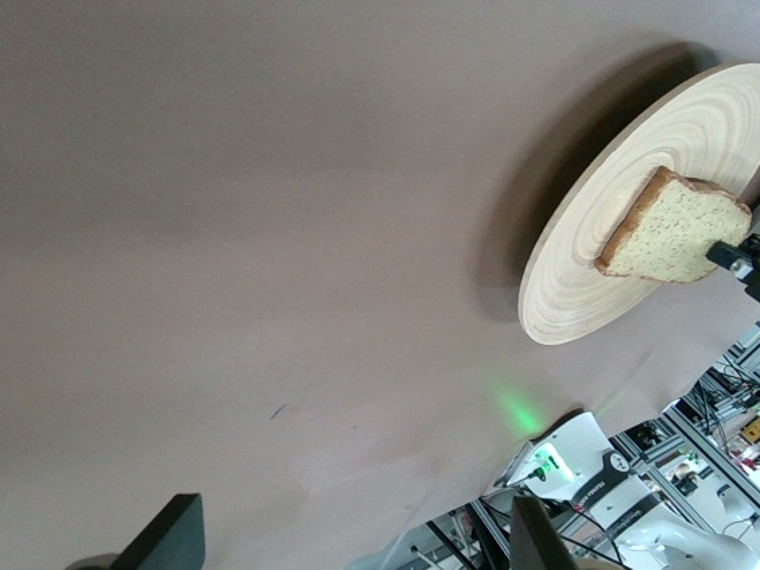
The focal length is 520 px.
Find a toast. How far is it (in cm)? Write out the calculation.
Pixel: (669, 229)
Edge pixels: (648, 279), (713, 185)
Span in the image = sqrt((713 - 648)^2 + (279 - 185)^2) = 114 px
Physical span: about 11.3 cm
Distance = focal length * physical span / span in the image = 520 * 11.3 / 114 = 51.5 cm
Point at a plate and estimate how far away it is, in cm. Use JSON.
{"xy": [589, 270], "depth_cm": 55.4}
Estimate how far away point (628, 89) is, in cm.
40.7
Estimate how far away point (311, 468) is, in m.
0.579
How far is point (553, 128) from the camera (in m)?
0.393
